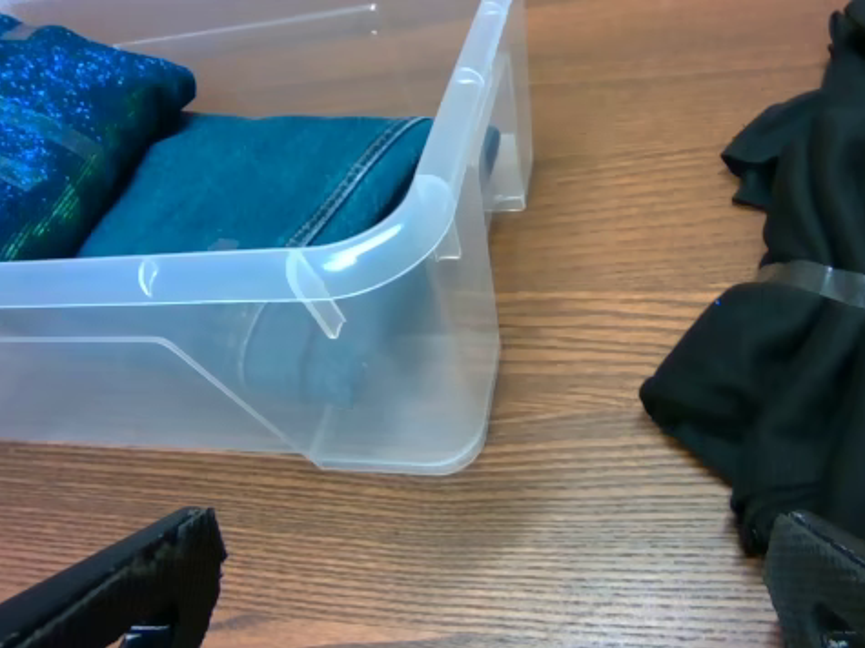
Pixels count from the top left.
Which is the closer one to the gripper tips, the container seen at (310, 352) or the blue-green cloth seen at (48, 106)? -> The container is the closer one.
